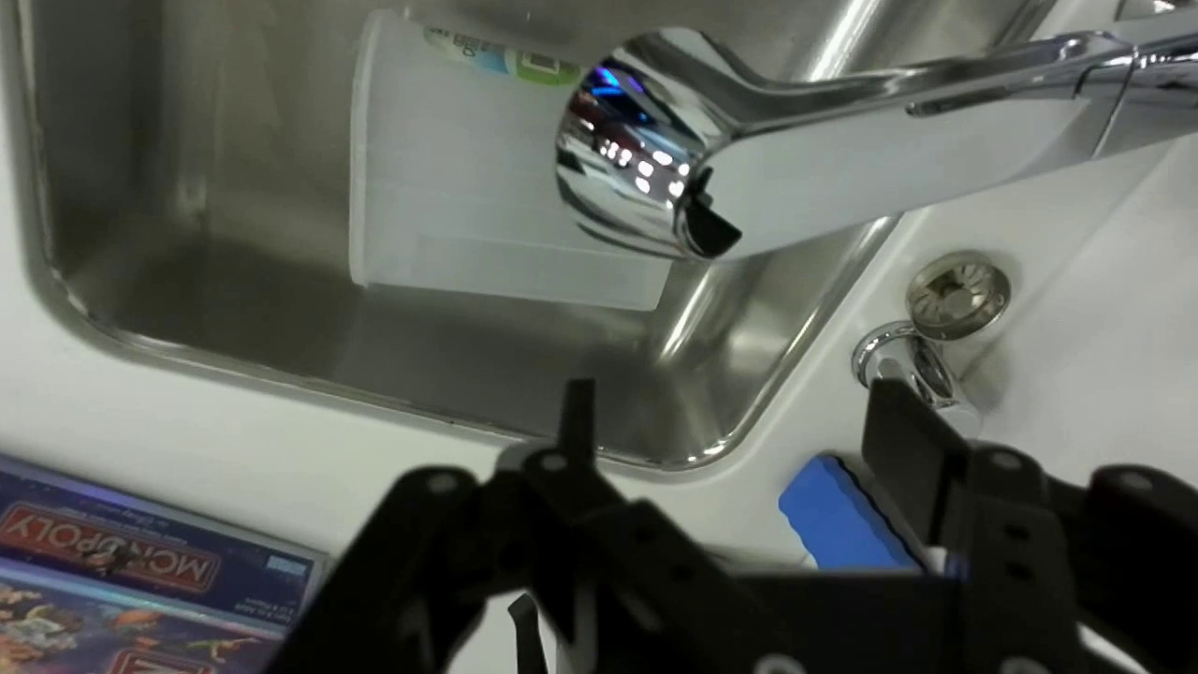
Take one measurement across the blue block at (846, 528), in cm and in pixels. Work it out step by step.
Real span ≈ 5.9 cm
Edge pixels: (811, 557), (875, 505)
Span in the image = sqrt((875 - 811)^2 + (557 - 505)^2) = 82 px
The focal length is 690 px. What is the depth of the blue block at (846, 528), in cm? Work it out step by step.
Depth = focal length * real span / span in the image = 690 * 5.9 / 82 = 49.6 cm
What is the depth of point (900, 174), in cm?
17.3
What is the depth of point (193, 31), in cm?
40.6
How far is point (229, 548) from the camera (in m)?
0.473
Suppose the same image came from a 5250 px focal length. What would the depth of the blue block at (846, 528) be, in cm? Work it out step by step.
Depth = focal length * real span / span in the image = 5250 * 5.9 / 82 = 377.7 cm
